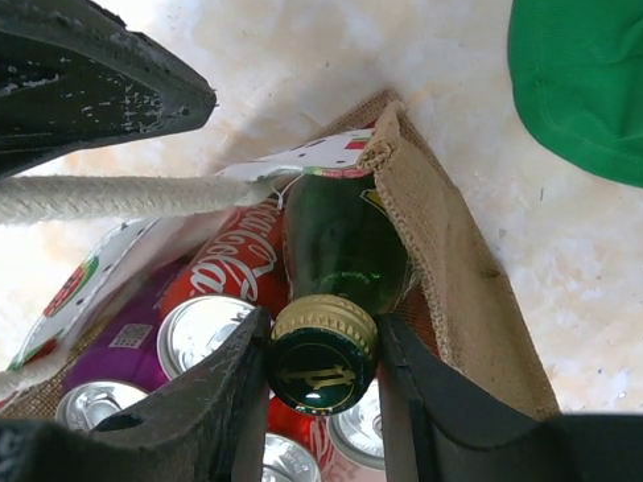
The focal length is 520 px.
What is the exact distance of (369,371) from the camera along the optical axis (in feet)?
0.31

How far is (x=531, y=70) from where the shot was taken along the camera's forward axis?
262 mm

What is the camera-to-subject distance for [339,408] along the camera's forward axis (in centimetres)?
7.9

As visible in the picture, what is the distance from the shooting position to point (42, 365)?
0.718 ft

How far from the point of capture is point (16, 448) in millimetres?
33

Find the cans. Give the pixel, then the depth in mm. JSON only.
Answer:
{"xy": [203, 333], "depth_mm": 206}

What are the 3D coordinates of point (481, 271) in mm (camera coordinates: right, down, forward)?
(93, 18, 297)

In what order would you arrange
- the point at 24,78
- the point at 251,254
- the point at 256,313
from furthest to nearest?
the point at 251,254
the point at 256,313
the point at 24,78

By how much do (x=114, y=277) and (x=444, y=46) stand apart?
19.6 centimetres

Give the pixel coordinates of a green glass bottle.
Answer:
(342, 246)

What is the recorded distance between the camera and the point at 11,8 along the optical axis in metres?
0.06

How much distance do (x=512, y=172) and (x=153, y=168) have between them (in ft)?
0.68

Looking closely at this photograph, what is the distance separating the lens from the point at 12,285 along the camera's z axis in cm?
34.0

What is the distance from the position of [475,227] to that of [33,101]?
254 mm

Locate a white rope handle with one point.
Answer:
(93,198)

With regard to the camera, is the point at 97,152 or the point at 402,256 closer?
the point at 402,256

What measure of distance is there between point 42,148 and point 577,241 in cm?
28.8

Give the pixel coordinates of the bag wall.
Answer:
(461, 280)

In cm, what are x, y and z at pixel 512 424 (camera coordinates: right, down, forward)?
(2.3, 2.2, 6.0)

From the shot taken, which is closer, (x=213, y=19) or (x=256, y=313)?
(x=256, y=313)

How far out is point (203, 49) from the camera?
0.906ft
